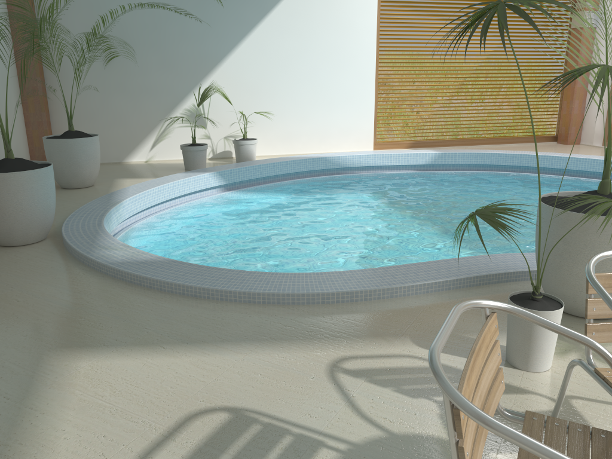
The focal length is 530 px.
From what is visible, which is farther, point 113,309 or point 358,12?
point 358,12

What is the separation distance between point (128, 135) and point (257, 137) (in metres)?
2.13

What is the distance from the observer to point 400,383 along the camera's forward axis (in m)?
2.44

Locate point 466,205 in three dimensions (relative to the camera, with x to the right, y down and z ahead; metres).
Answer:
(2.06, -0.30, 6.80)

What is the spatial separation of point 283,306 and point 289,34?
671 centimetres

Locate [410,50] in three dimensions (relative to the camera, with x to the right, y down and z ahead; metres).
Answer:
(1.95, -3.35, 9.93)

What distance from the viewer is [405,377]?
2486mm

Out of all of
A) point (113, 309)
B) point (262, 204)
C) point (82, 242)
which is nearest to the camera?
point (113, 309)

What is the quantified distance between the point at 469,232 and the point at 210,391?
157 inches

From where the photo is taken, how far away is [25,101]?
25.6ft

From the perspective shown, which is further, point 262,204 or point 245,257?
point 262,204

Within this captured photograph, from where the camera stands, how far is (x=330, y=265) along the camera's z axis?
4699mm

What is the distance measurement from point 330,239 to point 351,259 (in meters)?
0.63

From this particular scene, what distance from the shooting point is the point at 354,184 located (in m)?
8.19

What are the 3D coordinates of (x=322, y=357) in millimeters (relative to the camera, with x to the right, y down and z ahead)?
(83, 645, 2666)

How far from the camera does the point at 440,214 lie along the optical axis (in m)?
6.40

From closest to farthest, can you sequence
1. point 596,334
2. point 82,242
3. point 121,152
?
point 596,334, point 82,242, point 121,152

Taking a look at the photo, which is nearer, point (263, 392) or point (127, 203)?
point (263, 392)

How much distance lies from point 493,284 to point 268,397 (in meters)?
1.93

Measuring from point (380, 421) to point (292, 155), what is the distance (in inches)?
297

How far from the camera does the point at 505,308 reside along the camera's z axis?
1.58 metres

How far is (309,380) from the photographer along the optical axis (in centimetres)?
247

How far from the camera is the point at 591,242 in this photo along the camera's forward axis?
2832 millimetres
